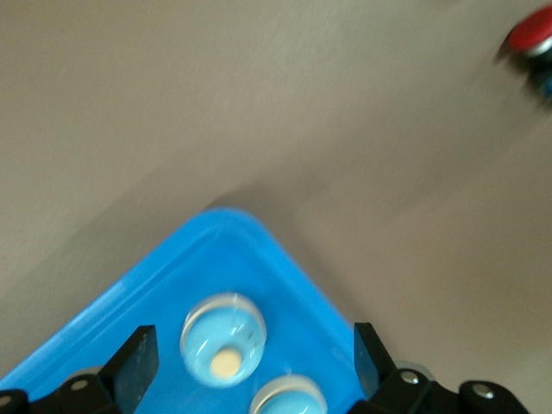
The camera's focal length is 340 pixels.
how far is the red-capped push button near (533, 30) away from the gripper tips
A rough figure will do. 30 centimetres.
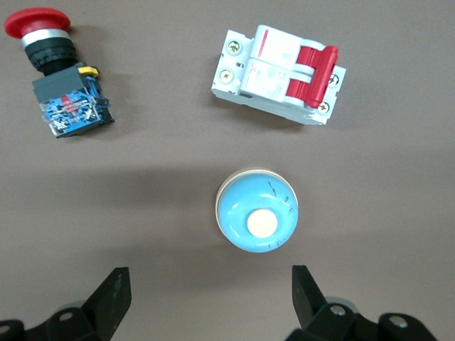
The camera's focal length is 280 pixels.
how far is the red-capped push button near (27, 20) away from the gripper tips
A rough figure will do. 19 centimetres.
